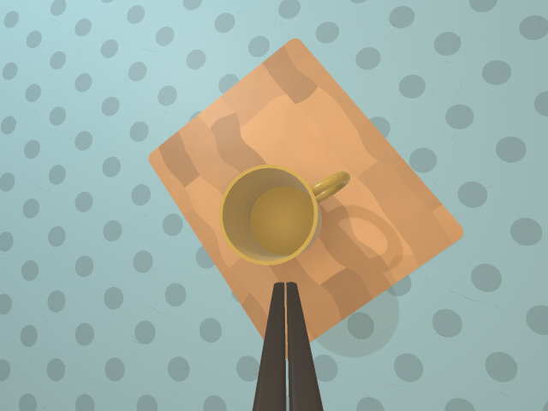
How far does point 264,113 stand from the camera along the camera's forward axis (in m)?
0.346

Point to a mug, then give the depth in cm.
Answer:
(274, 212), 32.7 cm

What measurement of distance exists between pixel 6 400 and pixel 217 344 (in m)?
0.288

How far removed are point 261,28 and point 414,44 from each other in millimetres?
175

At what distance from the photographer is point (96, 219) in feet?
1.228

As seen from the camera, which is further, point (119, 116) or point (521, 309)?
point (119, 116)

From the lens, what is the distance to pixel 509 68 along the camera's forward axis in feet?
0.989

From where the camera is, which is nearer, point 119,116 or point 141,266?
point 141,266

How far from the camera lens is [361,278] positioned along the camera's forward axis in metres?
0.307

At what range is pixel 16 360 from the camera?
1.229ft

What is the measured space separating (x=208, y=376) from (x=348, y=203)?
24.1 centimetres

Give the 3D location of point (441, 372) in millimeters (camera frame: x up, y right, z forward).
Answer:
(-159, 159, 285)

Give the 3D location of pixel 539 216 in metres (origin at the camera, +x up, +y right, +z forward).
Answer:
(-0.010, 0.251, 0.283)

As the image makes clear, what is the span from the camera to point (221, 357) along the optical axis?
12.84 inches

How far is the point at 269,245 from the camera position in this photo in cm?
32.4

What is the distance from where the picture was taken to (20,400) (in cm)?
36.8

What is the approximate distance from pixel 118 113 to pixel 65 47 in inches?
5.32
